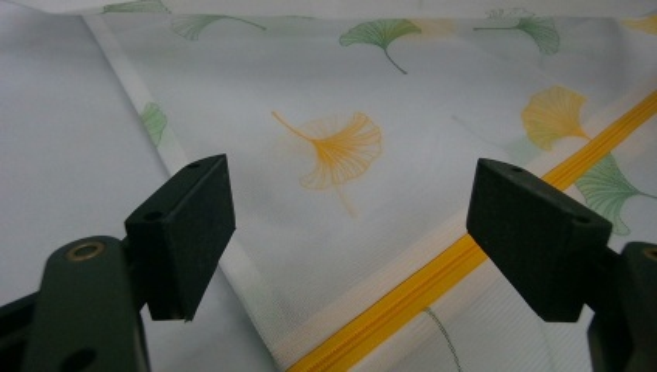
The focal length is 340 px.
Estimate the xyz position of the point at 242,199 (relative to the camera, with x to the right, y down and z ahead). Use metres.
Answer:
(-0.039, 0.006, 0.153)

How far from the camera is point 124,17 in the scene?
8.93 inches

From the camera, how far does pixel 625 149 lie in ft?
0.581

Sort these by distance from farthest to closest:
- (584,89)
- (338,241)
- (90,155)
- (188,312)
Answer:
(584,89)
(90,155)
(338,241)
(188,312)

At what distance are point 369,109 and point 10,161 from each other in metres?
0.179

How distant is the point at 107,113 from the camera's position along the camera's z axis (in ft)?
0.585

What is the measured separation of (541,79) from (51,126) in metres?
0.279

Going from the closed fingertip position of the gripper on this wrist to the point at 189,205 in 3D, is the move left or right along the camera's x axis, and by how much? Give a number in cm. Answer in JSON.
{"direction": "left", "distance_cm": 3.4}

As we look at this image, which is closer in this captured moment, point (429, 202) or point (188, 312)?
point (188, 312)

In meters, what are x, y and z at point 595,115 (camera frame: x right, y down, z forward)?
(0.153, -0.041, 0.191)

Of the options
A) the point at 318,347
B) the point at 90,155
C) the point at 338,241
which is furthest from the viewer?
the point at 90,155

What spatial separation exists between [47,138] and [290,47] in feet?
0.467

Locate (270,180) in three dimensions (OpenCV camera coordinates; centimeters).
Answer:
(-2.7, -0.3, 15.9)

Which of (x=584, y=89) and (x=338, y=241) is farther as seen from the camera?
(x=584, y=89)

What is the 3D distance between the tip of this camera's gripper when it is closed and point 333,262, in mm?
47

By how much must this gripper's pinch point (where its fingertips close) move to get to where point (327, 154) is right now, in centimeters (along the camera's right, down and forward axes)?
(-0.5, -1.1, 6.1)

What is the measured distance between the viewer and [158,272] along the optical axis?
0.065 m

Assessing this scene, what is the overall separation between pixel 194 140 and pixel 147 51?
0.271 ft

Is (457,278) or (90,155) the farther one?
(90,155)

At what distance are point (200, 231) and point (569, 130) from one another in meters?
0.198

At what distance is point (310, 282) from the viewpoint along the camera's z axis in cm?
13.2

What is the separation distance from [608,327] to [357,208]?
9.7cm

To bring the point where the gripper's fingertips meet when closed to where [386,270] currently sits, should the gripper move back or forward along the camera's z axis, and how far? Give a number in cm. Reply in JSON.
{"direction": "forward", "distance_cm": 2.9}

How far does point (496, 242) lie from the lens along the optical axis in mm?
96

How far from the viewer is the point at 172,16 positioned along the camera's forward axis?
0.754 feet

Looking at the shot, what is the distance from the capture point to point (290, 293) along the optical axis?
0.129 metres

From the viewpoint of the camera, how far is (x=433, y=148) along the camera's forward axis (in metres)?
0.174
